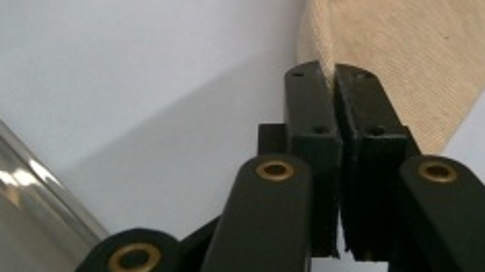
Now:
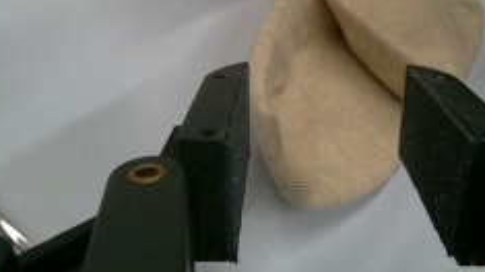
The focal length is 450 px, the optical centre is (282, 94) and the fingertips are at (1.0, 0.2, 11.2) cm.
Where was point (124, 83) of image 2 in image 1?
[156, 10]
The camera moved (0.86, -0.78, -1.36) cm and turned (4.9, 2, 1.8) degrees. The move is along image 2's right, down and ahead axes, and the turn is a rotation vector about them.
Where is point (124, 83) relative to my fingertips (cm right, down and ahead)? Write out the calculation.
In image 1: (156, 10)
Lens distortion: small
Corrected for the turn = (156, 10) rotated by (-4.9, -2, -1.8) degrees = (139, 53)
Parallax in y = 53 - 83 = -30 px
Pixels from centre = 53 - 94 = -41 px
Depth = (focal length * move down - pixels from centre * move ahead) / parallax = (450 * (-0.78) - (-41) * (-1.36)) / (-30) = (-351 - 55.76) / (-30) = -406.76 / (-30) = 13.6 cm
Right of the camera = (x - centre x) * depth / focal length = (124 - 282) * 13.6 / 450 = -4.8 cm
Down from the camera = (y - centre y) * depth / focal length = (83 - 94) * 13.6 / 450 = -0.3 cm
From the fingertips = (right, down, depth) - fingertips = (-4.8, -0.3, 13.6) - (1.0, 0.2, 11.2) = (-5.8, -0.5, 2.4) cm
Between the fingers? no
